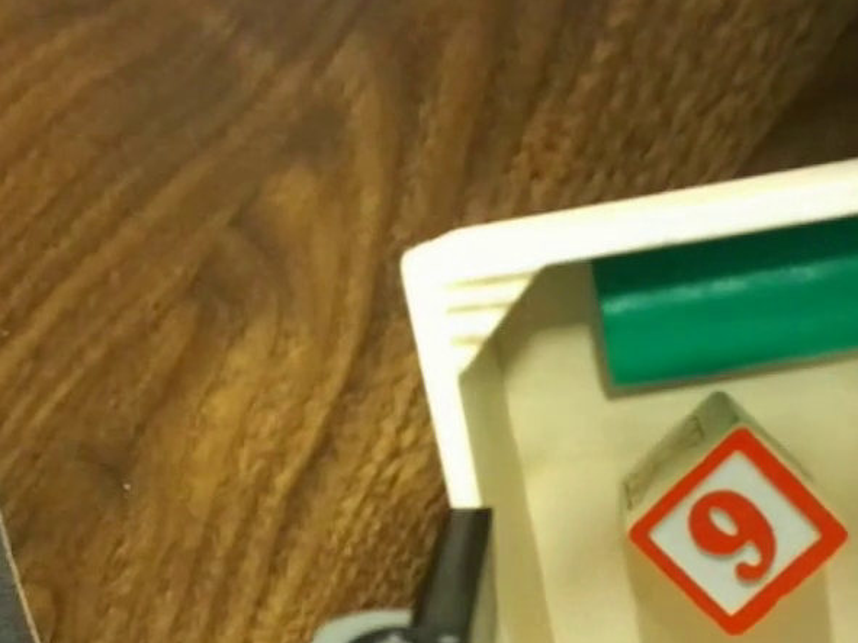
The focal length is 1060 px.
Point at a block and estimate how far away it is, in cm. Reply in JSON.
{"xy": [733, 530], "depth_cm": 19.3}
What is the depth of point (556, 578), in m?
0.227
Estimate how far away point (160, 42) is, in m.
0.203
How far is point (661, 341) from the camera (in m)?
0.188
